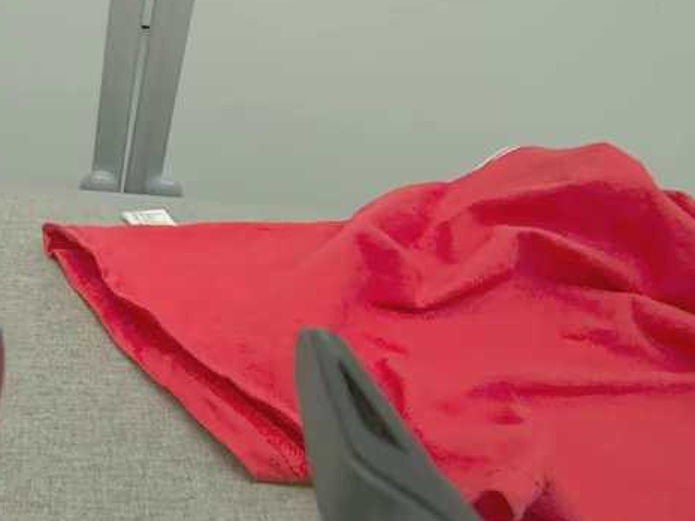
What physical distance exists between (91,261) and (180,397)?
9.0 centimetres

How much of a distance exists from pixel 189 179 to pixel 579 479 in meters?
0.578

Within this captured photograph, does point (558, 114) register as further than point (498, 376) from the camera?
Yes

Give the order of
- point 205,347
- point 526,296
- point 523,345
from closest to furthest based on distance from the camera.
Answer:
point 205,347 < point 523,345 < point 526,296

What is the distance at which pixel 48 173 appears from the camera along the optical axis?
27.79 inches

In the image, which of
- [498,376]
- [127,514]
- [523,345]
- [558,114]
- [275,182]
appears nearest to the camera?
[127,514]

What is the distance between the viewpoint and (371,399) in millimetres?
97

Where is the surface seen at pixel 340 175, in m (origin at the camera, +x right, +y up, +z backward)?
(-0.010, 0.093, -0.837)

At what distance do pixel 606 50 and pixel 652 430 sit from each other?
645 millimetres

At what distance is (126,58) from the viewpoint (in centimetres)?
68.3

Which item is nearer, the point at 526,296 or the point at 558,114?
the point at 526,296

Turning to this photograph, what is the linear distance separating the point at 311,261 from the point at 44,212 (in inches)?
5.87

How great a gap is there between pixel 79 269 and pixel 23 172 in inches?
17.81

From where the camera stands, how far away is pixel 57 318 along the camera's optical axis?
0.905 ft

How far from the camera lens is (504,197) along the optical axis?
1.356 ft

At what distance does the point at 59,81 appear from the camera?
0.666 meters

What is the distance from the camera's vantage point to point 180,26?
688 millimetres

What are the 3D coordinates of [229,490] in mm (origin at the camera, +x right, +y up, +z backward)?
(-36, -73, -229)

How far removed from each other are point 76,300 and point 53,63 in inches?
17.64

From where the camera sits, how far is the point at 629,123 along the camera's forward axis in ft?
3.099

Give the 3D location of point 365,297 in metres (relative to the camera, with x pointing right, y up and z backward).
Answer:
(0.007, -0.017, -0.343)

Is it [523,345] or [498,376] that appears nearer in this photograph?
[498,376]

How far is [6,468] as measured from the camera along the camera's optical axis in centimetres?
20.5
